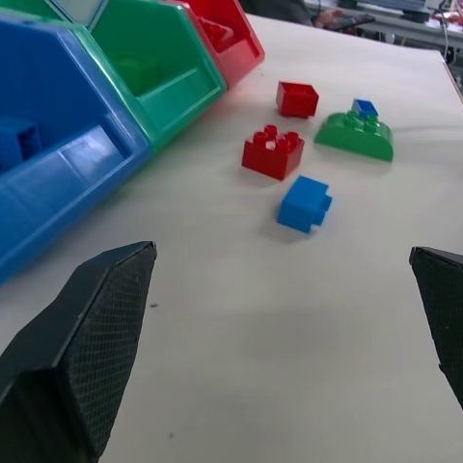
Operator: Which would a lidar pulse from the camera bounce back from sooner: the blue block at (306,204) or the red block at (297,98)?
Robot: the blue block
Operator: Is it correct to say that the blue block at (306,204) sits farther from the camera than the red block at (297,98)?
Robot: no
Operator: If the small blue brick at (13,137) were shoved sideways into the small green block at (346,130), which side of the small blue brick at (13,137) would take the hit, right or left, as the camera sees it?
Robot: right
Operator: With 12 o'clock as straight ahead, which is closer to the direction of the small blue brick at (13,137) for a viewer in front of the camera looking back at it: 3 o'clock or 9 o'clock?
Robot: 3 o'clock
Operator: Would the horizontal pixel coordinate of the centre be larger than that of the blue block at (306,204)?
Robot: no
